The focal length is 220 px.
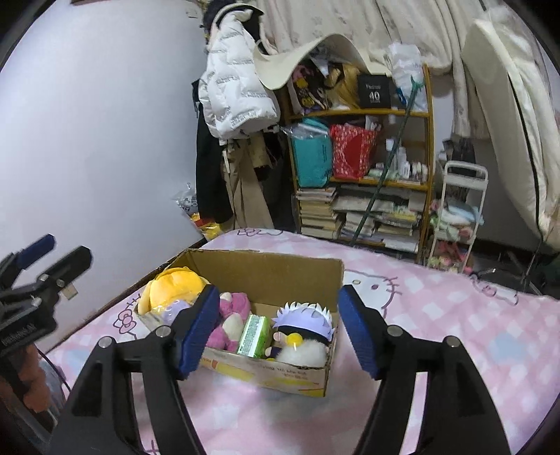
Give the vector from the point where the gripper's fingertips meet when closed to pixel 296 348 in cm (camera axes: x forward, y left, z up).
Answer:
(6.7, -1.7, -8.1)

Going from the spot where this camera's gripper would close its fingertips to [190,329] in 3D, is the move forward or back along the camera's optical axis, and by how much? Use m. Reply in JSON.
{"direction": "back", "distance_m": 0.057}

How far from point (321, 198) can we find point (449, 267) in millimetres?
725

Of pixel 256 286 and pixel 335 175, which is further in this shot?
pixel 335 175

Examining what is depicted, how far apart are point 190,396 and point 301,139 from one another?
95.4 centimetres

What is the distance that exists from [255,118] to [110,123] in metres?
0.799

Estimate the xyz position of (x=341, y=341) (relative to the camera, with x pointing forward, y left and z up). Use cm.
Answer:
(27.2, -8.9, -15.5)

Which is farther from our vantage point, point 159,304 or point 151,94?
point 151,94

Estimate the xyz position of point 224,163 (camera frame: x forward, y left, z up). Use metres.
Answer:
(1.034, 0.277, 0.346)

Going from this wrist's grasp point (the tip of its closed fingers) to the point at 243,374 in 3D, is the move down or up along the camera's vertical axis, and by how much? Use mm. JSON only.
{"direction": "down", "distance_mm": 125}

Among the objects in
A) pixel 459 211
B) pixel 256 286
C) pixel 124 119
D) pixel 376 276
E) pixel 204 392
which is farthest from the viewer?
pixel 124 119

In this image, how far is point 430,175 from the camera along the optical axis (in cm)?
73.1

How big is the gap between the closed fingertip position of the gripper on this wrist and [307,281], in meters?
0.162

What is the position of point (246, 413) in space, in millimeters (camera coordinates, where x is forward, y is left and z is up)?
(192, 40, -220)

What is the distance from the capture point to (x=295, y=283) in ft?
0.958

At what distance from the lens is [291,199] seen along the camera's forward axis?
115.6 cm

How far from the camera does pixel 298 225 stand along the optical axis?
122.0cm

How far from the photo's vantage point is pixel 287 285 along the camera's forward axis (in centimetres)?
29.9

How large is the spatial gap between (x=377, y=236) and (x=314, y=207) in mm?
359

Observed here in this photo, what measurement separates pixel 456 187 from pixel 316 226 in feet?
2.533

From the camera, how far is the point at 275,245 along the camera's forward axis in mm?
528

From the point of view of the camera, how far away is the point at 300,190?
107.8 cm

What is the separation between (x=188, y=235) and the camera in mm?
1291

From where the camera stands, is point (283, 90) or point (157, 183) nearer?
point (283, 90)

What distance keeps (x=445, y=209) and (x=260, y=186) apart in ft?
2.961

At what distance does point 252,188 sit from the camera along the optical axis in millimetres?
1124

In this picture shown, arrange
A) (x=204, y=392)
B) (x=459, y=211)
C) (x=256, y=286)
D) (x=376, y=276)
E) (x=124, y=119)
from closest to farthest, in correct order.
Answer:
(x=204, y=392) → (x=256, y=286) → (x=376, y=276) → (x=459, y=211) → (x=124, y=119)
